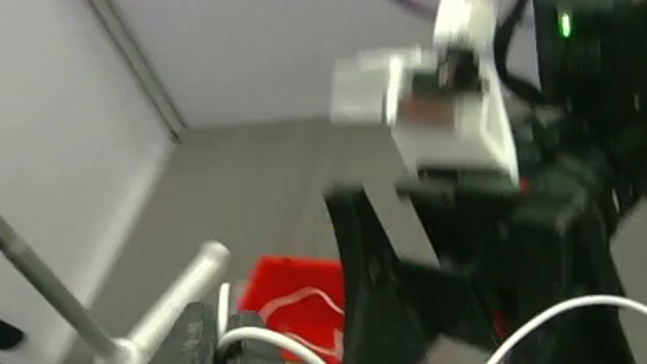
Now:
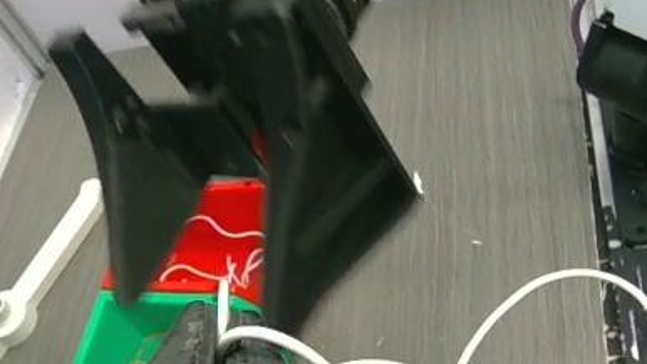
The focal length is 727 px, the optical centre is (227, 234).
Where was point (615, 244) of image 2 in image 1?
out of view
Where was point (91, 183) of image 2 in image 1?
[210, 245]
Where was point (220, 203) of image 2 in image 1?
[336, 280]
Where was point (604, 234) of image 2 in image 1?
out of view
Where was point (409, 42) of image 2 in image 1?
hidden
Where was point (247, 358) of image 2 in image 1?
on the gripper
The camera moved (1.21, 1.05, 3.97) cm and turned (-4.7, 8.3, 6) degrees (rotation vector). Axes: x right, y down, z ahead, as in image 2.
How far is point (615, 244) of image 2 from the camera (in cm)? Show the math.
In image 1: out of view, so can't triangulate
Depth ≈ 59.4 cm
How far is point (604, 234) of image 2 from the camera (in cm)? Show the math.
In image 1: out of view, so can't triangulate
Depth ≈ 60.7 cm
